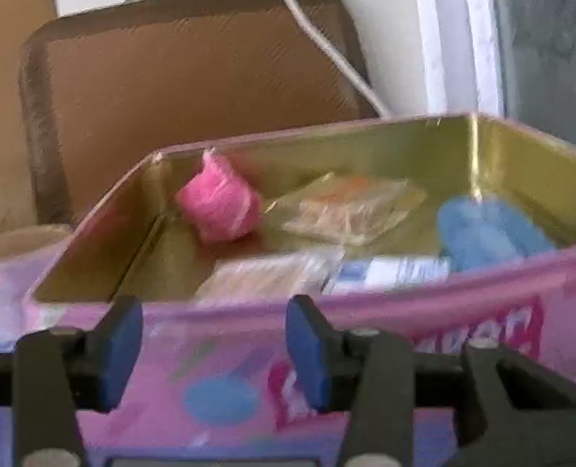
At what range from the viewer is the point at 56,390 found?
0.239 ft

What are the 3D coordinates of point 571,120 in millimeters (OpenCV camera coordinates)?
(287, -104, 484)

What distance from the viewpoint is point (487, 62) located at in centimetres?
57.3

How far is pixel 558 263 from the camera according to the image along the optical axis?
0.187m

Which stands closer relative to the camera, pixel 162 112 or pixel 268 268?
pixel 268 268

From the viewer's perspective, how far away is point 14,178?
0.528 meters

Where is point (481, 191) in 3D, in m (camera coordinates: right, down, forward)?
(0.174, -0.034, 0.467)

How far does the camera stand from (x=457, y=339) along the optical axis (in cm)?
19.3

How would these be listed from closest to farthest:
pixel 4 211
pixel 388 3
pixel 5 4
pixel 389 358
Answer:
pixel 389 358 < pixel 5 4 < pixel 4 211 < pixel 388 3

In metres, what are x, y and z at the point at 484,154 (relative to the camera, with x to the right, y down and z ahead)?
(0.178, -0.067, 0.464)

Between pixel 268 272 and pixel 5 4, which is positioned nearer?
pixel 268 272

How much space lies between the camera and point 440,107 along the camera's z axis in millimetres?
626

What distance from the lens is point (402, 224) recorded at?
40.0cm

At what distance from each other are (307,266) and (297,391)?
0.112 meters

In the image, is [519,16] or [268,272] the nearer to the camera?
[268,272]

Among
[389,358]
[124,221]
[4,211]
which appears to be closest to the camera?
[389,358]

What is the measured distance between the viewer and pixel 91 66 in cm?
49.6

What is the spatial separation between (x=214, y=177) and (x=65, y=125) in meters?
0.202

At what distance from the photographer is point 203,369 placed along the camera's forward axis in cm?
19.4

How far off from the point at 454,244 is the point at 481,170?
0.543 ft

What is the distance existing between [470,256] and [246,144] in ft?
0.760

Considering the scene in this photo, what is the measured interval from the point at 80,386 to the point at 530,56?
563 mm

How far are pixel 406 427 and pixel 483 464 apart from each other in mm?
13
